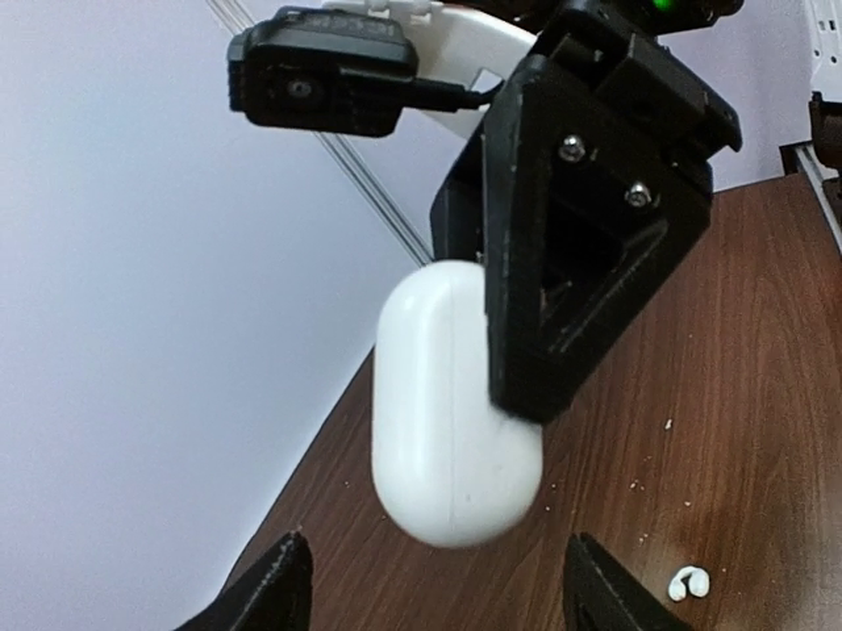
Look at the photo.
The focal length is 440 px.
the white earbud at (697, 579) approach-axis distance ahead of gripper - 8 cm
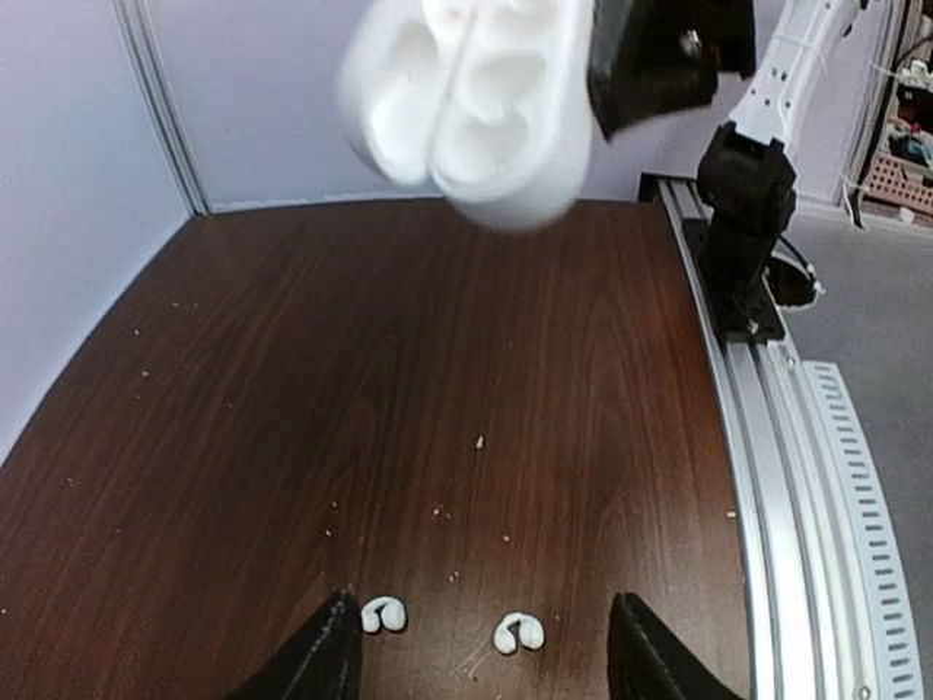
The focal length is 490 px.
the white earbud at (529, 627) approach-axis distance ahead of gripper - 11 cm
